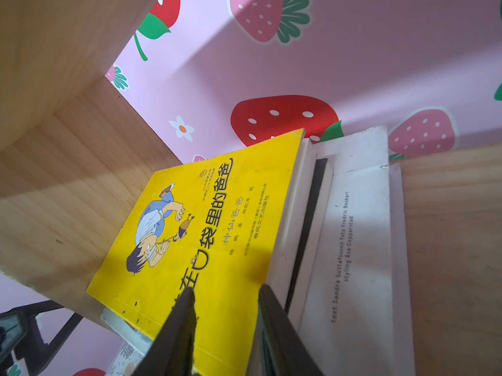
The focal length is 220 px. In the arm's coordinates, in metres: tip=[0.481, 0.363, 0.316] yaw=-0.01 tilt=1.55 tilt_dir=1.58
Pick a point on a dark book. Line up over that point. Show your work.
Dark book: pixel (308, 226)
Spot straight below the gripper: (244, 319)
Error right in the image ≈ 0.042 m
Error up in the image ≈ 0.041 m
Image right, in the arm's axes = (cos(yaw), sin(yaw)) = (cos(-0.01), sin(-0.01)) = (1.000, -0.010)
Image up, in the arm's axes = (-sin(yaw), cos(yaw)) = (0.010, 1.000)
Move = error right × image right + error up × image up = 0.042 × (1.000, -0.010) + 0.041 × (0.010, 1.000) = (0.042, 0.041) m
New position = tip + move = (0.481, 0.363) + (0.042, 0.041) = (0.523, 0.404) m
Distance to move = √(0.042² + 0.041²) = 0.059 m
Lined up already (within 0.02 m)? 0.059 ≥ 0.02, so no
